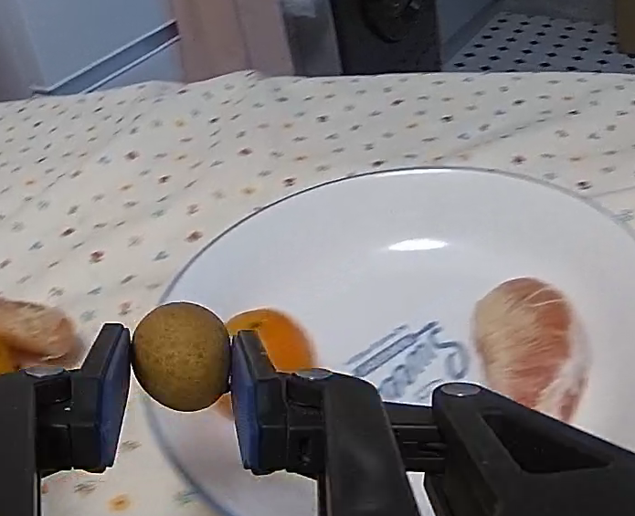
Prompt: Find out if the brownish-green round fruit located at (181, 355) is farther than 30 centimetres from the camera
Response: No.

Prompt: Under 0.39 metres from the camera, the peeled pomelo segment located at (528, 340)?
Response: Yes.

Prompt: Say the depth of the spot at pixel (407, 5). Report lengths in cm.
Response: 194.3 centimetres.

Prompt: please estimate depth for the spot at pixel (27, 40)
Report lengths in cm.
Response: 99.0 centimetres.

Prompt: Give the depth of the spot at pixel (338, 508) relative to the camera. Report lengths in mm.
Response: 68 millimetres.

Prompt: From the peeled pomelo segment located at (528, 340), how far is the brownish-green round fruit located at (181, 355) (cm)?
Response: 16.3 centimetres.

